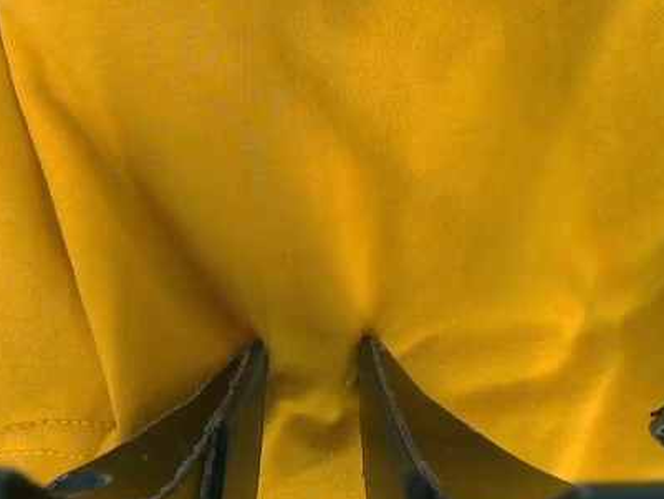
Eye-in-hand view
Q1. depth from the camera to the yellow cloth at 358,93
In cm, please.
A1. 12.1 centimetres

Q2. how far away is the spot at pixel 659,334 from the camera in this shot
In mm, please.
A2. 151 millimetres

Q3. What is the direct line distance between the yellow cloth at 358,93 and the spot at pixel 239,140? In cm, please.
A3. 2.4 centimetres

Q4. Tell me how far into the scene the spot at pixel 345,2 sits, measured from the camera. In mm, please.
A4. 117 millimetres

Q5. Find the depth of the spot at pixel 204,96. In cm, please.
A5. 11.6 centimetres

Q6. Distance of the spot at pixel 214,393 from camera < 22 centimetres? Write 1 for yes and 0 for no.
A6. 1

